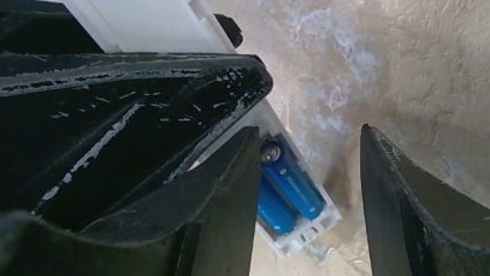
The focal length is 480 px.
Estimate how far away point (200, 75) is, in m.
0.126
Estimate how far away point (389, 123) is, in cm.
16.8
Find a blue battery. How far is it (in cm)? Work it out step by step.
Position in the image: (283, 169)
Endpoints: (277, 190), (303, 170)
Size in pixels = sqrt((303 - 277)^2 + (190 - 170)^2) = 33 px
Real size ≈ 1.1 cm
Distance = focal length * real size / size in pixels = 480 * 1.1 / 33 = 16.0 cm
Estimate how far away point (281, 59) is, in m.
0.215
